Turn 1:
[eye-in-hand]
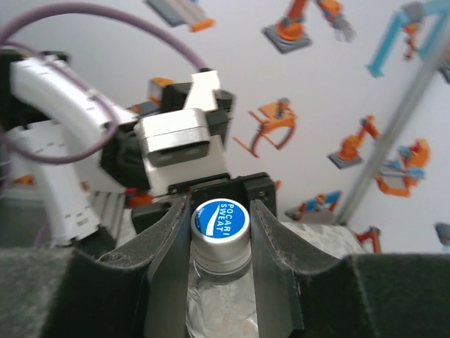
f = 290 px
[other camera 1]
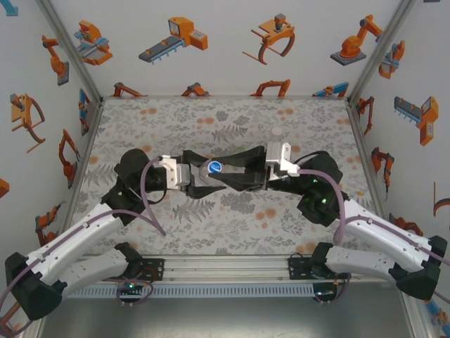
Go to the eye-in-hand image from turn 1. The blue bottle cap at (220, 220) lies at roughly 11 centimeters from the camera.
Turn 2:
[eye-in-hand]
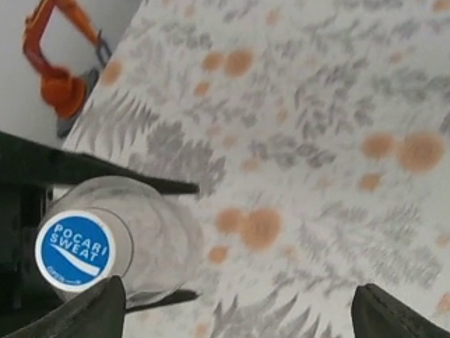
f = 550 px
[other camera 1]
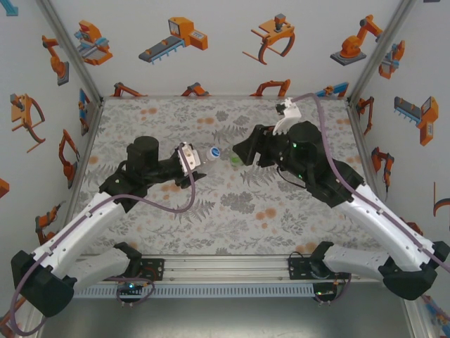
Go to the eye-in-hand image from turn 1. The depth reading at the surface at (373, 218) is 90 centimeters.
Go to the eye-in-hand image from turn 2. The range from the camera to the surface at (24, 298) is 27 centimeters.
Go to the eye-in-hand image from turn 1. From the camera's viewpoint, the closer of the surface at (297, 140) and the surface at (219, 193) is the surface at (219, 193).
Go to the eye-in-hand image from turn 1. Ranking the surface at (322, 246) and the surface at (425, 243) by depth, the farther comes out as the surface at (322, 246).
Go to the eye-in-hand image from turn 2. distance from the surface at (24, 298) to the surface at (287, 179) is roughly 34 centimeters
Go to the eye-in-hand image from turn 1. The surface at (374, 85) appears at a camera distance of 77 centimeters.
